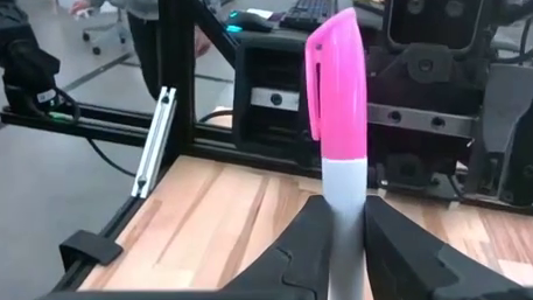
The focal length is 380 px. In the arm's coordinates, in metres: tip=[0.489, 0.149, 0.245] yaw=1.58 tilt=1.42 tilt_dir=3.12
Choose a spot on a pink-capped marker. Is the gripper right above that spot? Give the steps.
Pink-capped marker: at (335, 107)
Spot straight below the gripper: (346, 208)
Error right in the picture ≈ -0.009 m
Error up in the picture ≈ 0.006 m
Picture right, in the arm's axes = (cos(yaw), sin(yaw)) = (cos(1.58), sin(1.58)) = (-0.009, 1.000)
Picture up, in the arm's axes = (-sin(yaw), cos(yaw)) = (-1.000, -0.009)
Move = error right × picture right + error up × picture up = -0.009 × (-0.009, 1.000) + 0.006 × (-1.000, -0.009) = (-0.006, -0.009) m
Goal = tip + move = (0.489, 0.149) + (-0.006, -0.009) = (0.483, 0.140) m
Distance to move = √((-0.006)² + (-0.009)²) = 0.011 m
Lined up (within 0.02 m)? 0.011 < 0.02, so yes
